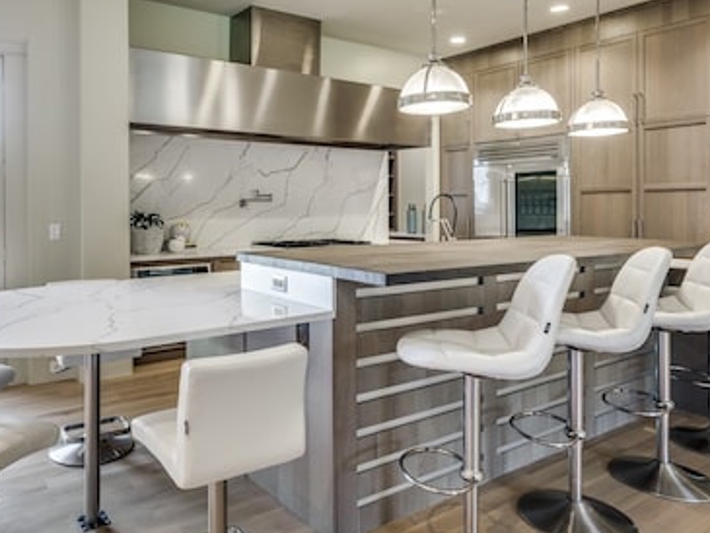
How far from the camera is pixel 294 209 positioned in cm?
554

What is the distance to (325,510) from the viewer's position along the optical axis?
85.7 inches

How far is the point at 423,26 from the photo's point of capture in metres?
5.54

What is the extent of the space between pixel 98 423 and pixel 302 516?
894mm

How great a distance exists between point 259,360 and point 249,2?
4.05 meters

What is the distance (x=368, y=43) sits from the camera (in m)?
6.10

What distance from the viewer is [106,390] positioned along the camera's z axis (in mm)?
3572

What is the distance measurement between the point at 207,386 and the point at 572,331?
59.2 inches

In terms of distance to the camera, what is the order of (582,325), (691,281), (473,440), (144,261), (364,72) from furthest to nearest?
(364,72), (144,261), (691,281), (582,325), (473,440)

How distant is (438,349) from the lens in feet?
6.49

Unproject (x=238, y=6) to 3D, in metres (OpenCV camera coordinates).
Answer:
(-1.05, -2.34, 4.62)

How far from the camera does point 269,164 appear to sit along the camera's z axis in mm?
5260

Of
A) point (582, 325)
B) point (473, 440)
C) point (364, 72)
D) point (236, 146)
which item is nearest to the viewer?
point (473, 440)

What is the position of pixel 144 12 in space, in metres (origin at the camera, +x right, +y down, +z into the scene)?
(-1.81, -2.19, 4.29)

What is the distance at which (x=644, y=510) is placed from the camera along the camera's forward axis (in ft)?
8.66

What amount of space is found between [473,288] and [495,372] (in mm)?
734

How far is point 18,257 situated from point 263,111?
2282 millimetres

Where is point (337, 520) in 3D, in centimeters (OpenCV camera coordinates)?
(-9, 92, 214)

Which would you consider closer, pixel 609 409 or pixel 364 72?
pixel 609 409

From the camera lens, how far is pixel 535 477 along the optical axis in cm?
284

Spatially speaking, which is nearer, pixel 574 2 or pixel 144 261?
pixel 144 261

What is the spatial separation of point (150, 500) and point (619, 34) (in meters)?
5.50

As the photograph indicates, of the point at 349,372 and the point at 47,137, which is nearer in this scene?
the point at 349,372
